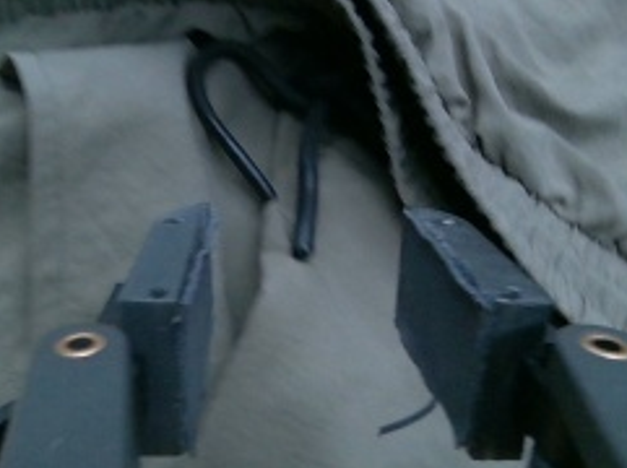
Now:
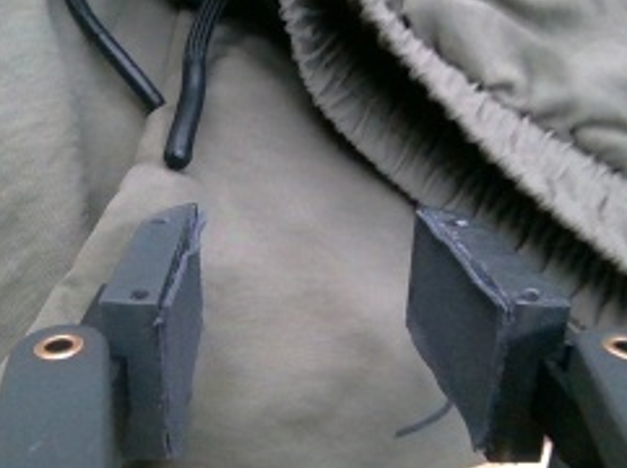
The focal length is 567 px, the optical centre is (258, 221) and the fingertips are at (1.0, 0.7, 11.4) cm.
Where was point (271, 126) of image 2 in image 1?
[366, 222]
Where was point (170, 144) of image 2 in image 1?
[297, 239]
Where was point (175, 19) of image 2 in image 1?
[276, 118]
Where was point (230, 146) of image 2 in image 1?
[336, 239]
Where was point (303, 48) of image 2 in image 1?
[396, 157]
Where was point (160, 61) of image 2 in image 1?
[266, 154]
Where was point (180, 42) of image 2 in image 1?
[289, 143]
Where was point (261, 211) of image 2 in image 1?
[362, 297]
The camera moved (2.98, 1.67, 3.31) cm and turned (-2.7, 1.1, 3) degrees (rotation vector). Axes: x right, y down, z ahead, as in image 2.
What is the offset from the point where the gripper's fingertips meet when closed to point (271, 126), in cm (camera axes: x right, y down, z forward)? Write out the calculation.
In image 1: (366, 222)
Lens distortion: small
Without the rotation = (366, 222) rotated by (2.7, -1.1, -3) degrees = (354, 190)
Parallax in x = 354 − 271 = 83 px
Pixels from centre = 354 − 258 = 96 px
Depth = (focal length × move right − pixels from centre × move ahead) ÷ parallax = (567 × 2.98 − 96 × 3.31) ÷ 83 = (1689.66 − 317.76) ÷ 83 = 1371.9 ÷ 83 = 16.5 cm
Right of the camera = (x − centre x) × depth ÷ focal length = (271 − 258) × 16.5 ÷ 567 = 0.4 cm
Down from the camera = (y − centre y) × depth ÷ focal length = (126 − 221) × 16.5 ÷ 567 = -2.8 cm
Offset = (right, down, depth) − fingertips = (0.4, -2.8, 16.5) − (1.0, 0.7, 11.4) = (-0.6, -3.5, 5.1) cm
Would the fingertips close on that exact spot? no
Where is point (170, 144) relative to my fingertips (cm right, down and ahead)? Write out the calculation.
In image 1: (297, 239)
Lens distortion: small
Without the rotation = (297, 239) rotated by (2.7, -1.1, -3) degrees = (286, 211)
Parallax in x = 286 − 170 = 116 px
Pixels from centre = 286 − 258 = 28 px
Depth = (focal length × move right − pixels from centre × move ahead) ÷ parallax = (567 × 2.98 − 28 × 3.31) ÷ 116 = (1689.66 − 92.68) ÷ 116 = 1596.98 ÷ 116 = 13.8 cm
Right of the camera = (x − centre x) × depth ÷ focal length = (170 − 258) × 13.8 ÷ 567 = -2.1 cm
Down from the camera = (y − centre y) × depth ÷ focal length = (144 − 221) × 13.8 ÷ 567 = -1.9 cm
Offset = (right, down, depth) − fingertips = (-2.1, -1.9, 13.8) − (1.0, 0.7, 11.4) = (-3.1, -2.6, 2.4) cm
Would the fingertips close on that exact spot? no
